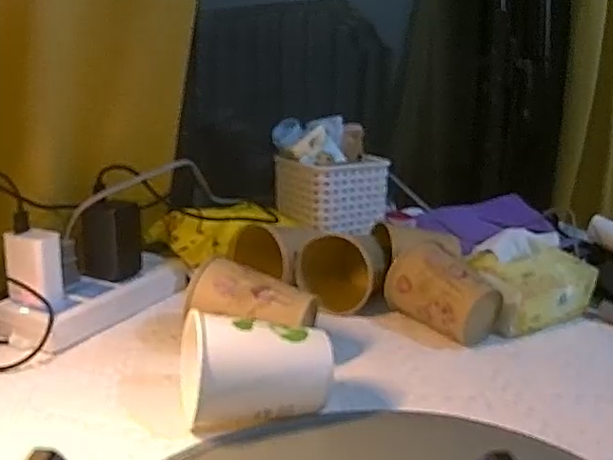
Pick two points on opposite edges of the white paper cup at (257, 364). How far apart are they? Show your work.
Physical size ≈ 5.8 cm
Edge pixels: (257, 321), (257, 422)
Size in pixels = 422 - 321 = 101 px
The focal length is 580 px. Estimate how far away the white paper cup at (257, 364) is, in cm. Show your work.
Depth = focal length * physical size / size in pixels = 580 * 5.8 / 101 = 33.3 cm
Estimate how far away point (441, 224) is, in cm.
65.1
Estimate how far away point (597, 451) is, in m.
0.319
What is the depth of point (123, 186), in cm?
48.1
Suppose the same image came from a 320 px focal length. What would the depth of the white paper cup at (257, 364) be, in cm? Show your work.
Depth = focal length * physical size / size in pixels = 320 * 5.8 / 101 = 18.4 cm
